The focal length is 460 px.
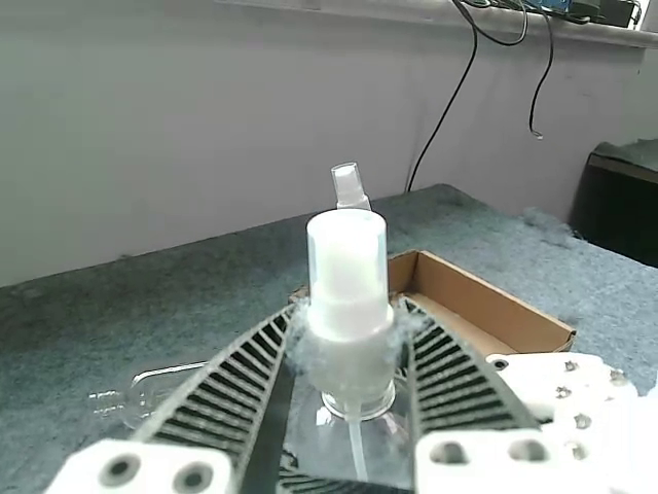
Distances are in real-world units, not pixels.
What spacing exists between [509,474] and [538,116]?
38.29 inches

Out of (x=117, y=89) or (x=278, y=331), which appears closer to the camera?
(x=278, y=331)

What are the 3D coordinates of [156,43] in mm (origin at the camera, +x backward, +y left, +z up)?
(-420, 155, 181)

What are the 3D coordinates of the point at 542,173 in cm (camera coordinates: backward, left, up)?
(-103.1, -47.2, 15.9)

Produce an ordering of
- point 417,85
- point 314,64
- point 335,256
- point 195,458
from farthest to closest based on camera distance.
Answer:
point 417,85, point 314,64, point 335,256, point 195,458

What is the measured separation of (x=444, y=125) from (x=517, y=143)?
0.826 feet

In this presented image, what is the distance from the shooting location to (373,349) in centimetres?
11.9

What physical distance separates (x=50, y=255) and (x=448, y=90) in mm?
577

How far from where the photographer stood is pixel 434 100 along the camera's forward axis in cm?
69.9

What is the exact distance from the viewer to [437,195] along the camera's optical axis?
2.392 ft

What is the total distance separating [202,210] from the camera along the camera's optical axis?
1.695 ft

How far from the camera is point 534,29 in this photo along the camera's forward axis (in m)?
0.784

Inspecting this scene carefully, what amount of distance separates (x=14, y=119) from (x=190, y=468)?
1.308 ft

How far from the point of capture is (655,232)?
105.3cm

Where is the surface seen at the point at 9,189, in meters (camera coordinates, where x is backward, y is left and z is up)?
(-0.390, 0.268, 0.046)

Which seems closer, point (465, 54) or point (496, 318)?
point (496, 318)

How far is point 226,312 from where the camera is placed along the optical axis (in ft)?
1.334

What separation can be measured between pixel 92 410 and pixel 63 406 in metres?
0.020

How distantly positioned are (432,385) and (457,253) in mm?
465

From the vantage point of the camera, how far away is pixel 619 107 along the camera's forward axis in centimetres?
116.5

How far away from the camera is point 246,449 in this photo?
0.287ft

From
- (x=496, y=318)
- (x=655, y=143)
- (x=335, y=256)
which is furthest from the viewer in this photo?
(x=655, y=143)
